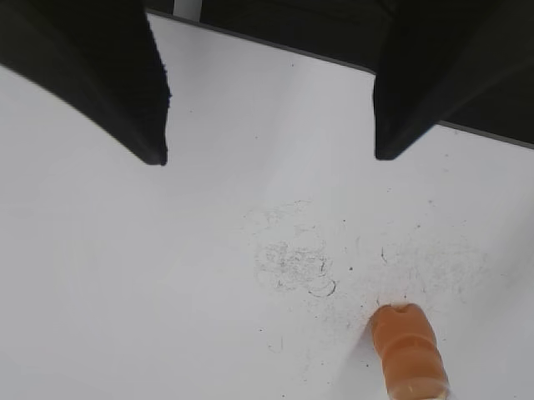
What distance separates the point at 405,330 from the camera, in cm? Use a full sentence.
Along the camera's viewing axis, the point at 405,330 is 39.5 centimeters out.
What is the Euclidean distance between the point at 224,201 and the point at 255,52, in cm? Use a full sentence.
distance from the point at 224,201 to the point at 255,52 is roughly 13.3 centimeters
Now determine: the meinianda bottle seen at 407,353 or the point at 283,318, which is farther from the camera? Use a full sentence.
From the camera's viewpoint, the farther of the meinianda bottle seen at 407,353 and the point at 283,318 is the point at 283,318.
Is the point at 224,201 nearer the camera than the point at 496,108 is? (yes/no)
Yes.
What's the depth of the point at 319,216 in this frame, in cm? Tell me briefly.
The depth of the point at 319,216 is 38.0 centimeters.
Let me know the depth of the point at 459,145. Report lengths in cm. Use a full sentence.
Along the camera's viewing axis, the point at 459,145 is 33.7 centimeters out.
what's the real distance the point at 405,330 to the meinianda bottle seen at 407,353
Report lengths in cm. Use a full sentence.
The segment joining the point at 405,330 and the meinianda bottle seen at 407,353 has a length of 2.4 centimeters.
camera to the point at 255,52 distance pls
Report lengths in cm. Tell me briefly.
The depth of the point at 255,52 is 30.6 centimeters.
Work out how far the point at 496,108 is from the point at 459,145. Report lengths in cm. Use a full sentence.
The 3D distance between the point at 496,108 and the point at 459,145 comes to 79.4 centimeters.
